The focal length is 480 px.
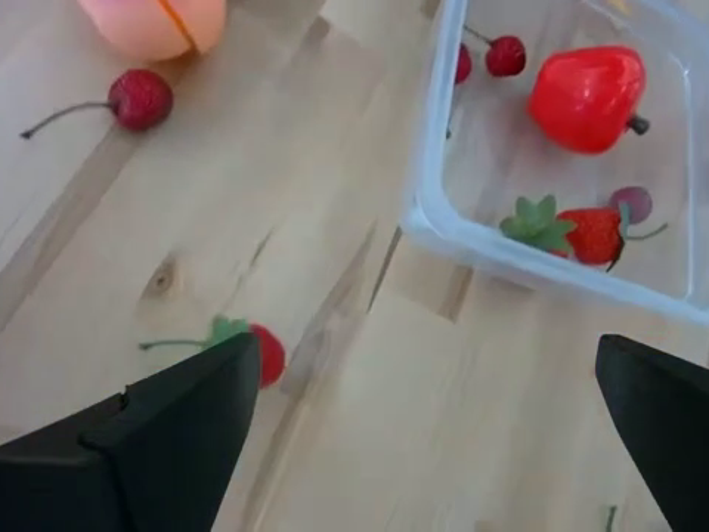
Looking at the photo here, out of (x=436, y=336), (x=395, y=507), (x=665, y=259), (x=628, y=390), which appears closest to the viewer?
(x=628, y=390)

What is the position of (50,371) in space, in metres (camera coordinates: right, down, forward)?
(-0.109, 0.038, 0.178)

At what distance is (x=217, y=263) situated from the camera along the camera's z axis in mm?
205

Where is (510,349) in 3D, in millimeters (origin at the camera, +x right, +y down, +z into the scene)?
(81, 43, 243)

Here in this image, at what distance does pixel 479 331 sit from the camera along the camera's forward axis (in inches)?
9.42

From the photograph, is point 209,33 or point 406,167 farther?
point 406,167

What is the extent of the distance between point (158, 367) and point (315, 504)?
84mm

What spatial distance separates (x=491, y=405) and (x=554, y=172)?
0.142 m

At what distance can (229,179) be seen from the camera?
0.702ft

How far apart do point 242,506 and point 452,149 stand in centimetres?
19.6

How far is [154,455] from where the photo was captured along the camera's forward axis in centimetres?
6.8

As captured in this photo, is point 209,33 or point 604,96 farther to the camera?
point 604,96

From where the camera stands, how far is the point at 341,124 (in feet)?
0.782

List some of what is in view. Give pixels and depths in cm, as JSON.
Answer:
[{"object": "red fruit", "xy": [588, 96], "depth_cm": 24.0}, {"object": "strawberry", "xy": [584, 234], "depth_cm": 24.8}]

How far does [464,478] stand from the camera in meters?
0.220

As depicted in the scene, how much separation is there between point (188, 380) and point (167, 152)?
15.2 cm

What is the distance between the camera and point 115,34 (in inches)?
7.47

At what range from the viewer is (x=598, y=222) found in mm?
245
